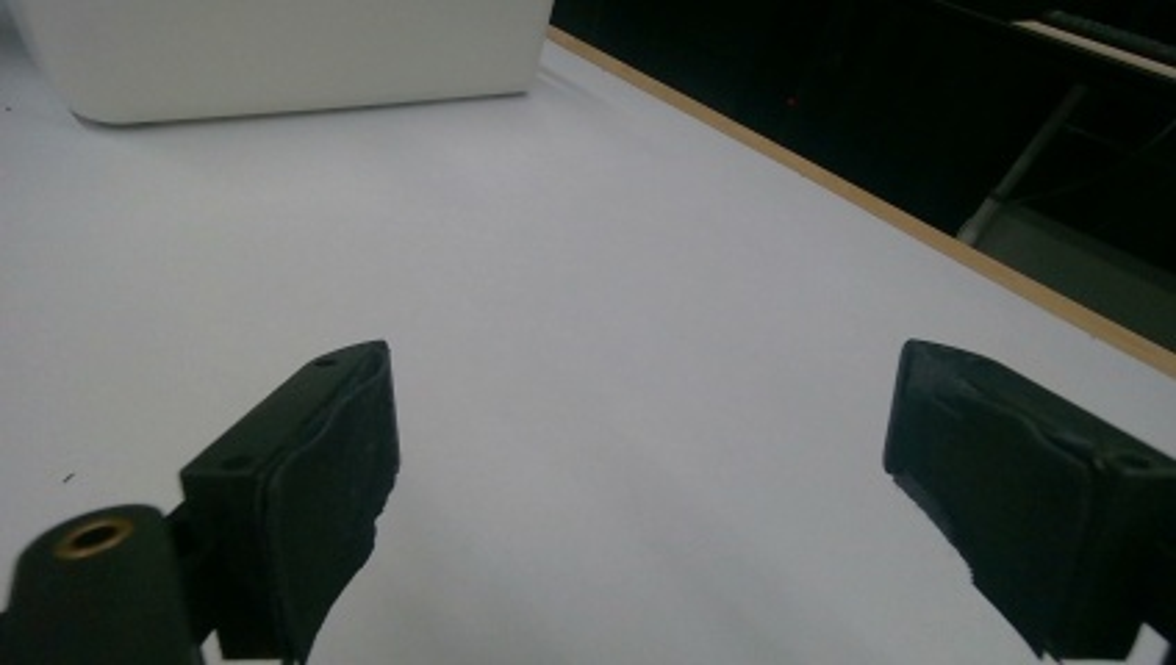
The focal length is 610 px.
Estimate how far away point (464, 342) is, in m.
0.220
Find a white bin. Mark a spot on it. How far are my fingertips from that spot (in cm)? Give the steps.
Where the fingertips would meet: pixel (634, 367), depth ≈ 11.2 cm
White bin: pixel (148, 62), depth ≈ 26.1 cm
Forward = object depth - fingertip depth = 26.1 - 11.2 = 14.9 cm
Right of the fingertips ≈ -20.0 cm
Down from the fingertips ≈ -12.4 cm
Distance = √(forward² + right² + down²) = √(14.9² + (-20.0)² + (-12.4)²) = 27.9 cm
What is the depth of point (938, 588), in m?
0.185
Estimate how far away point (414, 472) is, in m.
0.174
